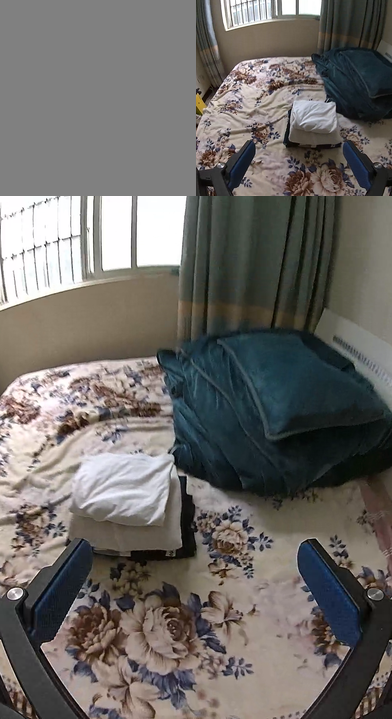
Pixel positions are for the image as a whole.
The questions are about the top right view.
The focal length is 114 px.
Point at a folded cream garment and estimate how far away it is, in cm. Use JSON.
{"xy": [312, 137], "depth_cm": 55.8}
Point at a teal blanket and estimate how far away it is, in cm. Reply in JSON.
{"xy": [363, 82], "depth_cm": 71.4}
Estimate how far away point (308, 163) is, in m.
0.57
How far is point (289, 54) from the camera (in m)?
1.53
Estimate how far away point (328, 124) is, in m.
0.55
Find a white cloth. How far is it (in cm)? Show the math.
Position in the image: (314, 119)
Opposite edges: (291, 115), (336, 118)
Span in the image = √((336 - 291)² + (118 - 115)²) = 45 px
Real span ≈ 23.7 cm
Distance from the camera = focal length × real span / span in the image = 114 × 23.7 / 45 = 60.0 cm
